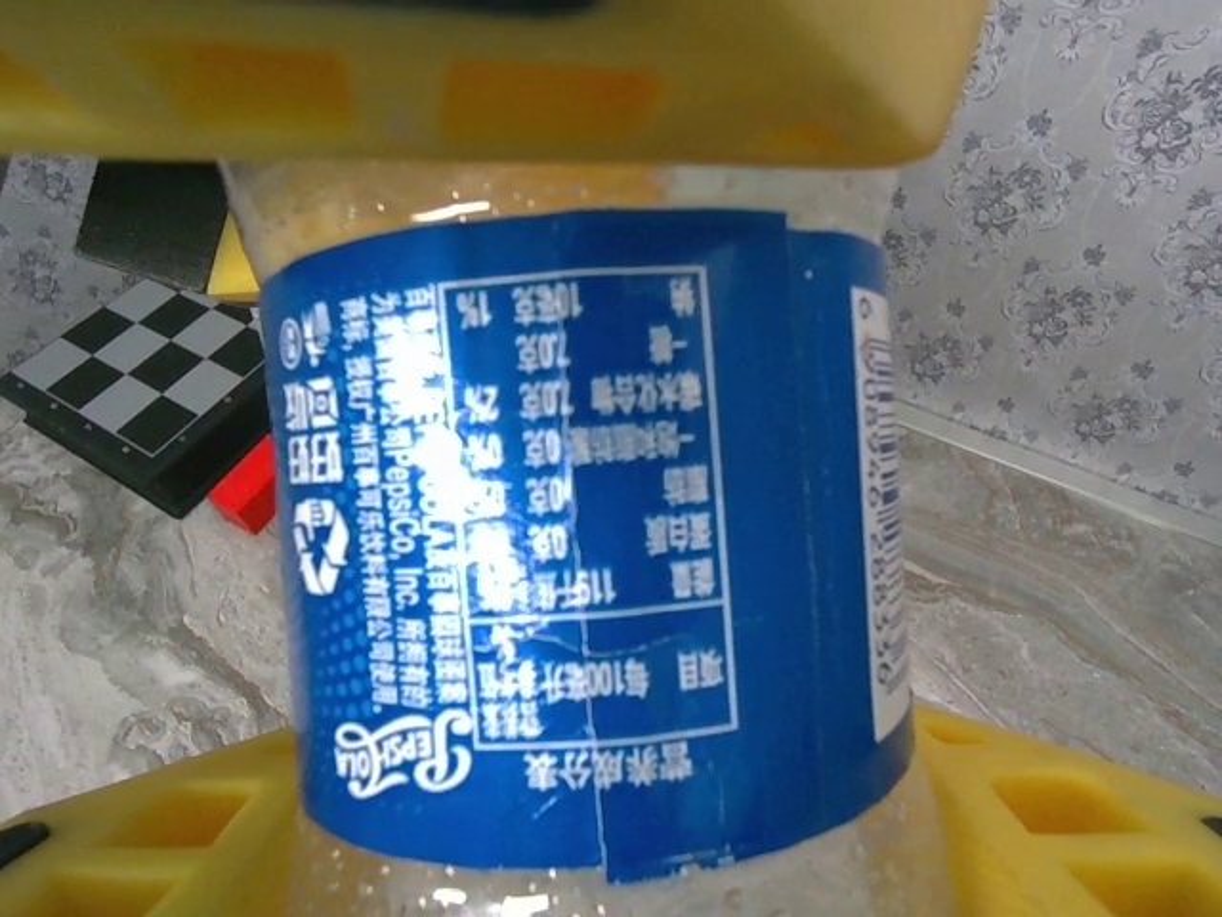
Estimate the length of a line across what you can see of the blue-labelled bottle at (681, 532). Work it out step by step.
Physical span ≈ 5.2 cm
Edges: (283, 564), (898, 515)
Span in pixels = sqrt((898 - 283)^2 + (564 - 515)^2) = 617 px
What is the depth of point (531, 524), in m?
0.053
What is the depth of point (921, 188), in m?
0.451
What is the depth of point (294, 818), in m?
0.066
